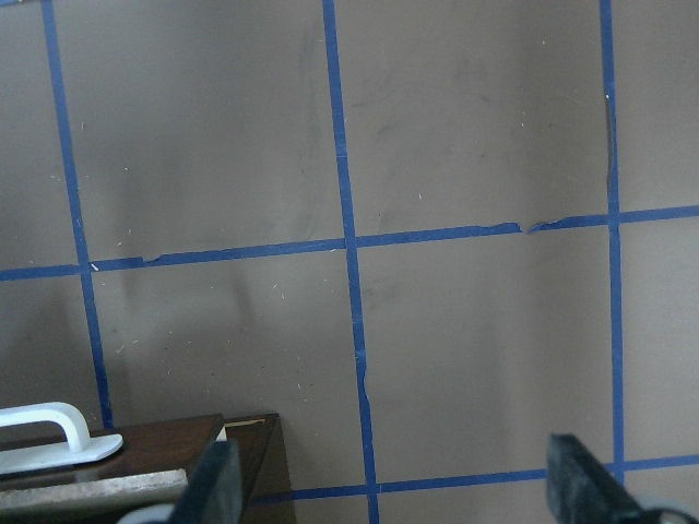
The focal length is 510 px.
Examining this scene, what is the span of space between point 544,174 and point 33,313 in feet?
1.59

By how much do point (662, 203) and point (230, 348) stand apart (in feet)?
1.36

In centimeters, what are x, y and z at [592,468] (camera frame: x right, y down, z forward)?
(5.9, 5.0, 12.3)

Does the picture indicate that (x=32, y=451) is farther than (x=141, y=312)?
No

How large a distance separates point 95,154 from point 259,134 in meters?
0.15

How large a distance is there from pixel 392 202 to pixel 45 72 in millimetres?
325

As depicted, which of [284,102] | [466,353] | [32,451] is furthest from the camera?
[466,353]

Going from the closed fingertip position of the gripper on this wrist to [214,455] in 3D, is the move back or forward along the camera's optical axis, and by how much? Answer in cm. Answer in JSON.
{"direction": "back", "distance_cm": 2.7}

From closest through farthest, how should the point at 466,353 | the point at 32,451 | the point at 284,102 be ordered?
the point at 32,451
the point at 284,102
the point at 466,353

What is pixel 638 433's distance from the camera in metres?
0.48

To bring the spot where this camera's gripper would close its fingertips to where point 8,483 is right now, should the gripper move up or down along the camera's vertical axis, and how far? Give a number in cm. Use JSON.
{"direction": "down", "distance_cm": 8.9}

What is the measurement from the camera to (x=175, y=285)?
0.47 metres

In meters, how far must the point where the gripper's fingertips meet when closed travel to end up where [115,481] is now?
0.25

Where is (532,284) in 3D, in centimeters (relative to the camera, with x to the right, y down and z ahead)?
(16.6, 1.9, 46.4)

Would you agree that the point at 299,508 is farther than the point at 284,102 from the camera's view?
Yes

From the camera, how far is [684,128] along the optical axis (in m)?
0.45

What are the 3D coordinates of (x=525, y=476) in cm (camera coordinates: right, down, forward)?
(16.9, 20.5, 48.8)

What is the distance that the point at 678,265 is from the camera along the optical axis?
462 millimetres

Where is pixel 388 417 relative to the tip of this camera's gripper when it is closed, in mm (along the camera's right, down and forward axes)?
(23, 88, 321)

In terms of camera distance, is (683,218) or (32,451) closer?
(32,451)

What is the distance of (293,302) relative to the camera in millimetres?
467

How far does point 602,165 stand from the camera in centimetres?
45.0

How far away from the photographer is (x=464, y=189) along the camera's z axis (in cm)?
45.3

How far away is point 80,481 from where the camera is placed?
0.33 metres

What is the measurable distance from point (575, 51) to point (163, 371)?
1.538 feet

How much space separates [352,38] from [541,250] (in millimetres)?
251

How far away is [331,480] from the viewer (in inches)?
19.24
